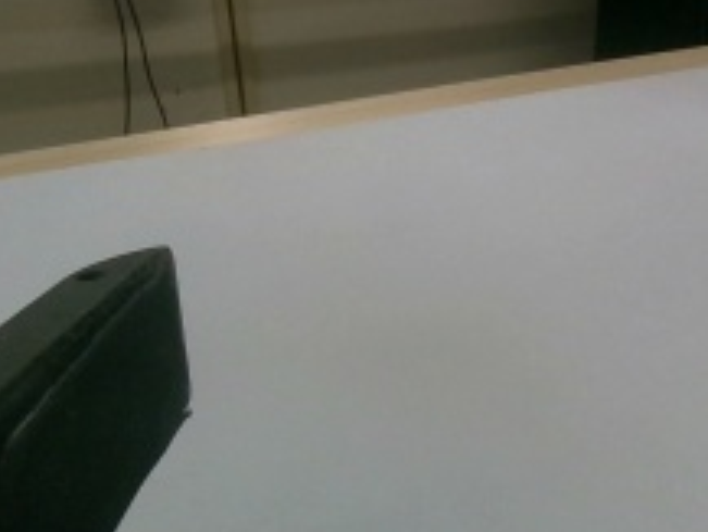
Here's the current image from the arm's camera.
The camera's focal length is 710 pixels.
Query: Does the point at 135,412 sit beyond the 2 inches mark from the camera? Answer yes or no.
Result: Yes.
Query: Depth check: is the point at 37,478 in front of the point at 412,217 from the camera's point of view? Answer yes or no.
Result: Yes.
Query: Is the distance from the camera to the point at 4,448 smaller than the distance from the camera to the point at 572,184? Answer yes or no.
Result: Yes.
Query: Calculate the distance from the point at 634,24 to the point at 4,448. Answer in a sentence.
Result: The estimated distance from the point at 4,448 to the point at 634,24 is 60.0 inches.
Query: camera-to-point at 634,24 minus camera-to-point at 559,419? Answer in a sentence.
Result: How much farther the point at 634,24 is than the point at 559,419 from the camera: 44.9 inches.
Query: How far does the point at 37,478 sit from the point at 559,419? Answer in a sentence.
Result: The actual distance between the point at 559,419 and the point at 37,478 is close to 7.4 inches.
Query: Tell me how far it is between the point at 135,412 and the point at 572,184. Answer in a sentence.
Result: The vector from the point at 135,412 to the point at 572,184 has a length of 12.7 inches.
